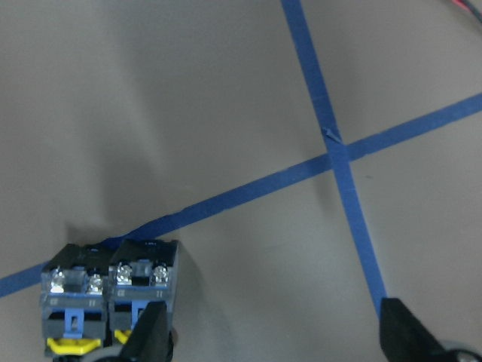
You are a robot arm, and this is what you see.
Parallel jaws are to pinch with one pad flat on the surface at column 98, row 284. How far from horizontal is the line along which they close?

About 72 degrees

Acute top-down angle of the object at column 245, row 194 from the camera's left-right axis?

About 21 degrees

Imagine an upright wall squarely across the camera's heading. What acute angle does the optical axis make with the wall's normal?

About 78 degrees

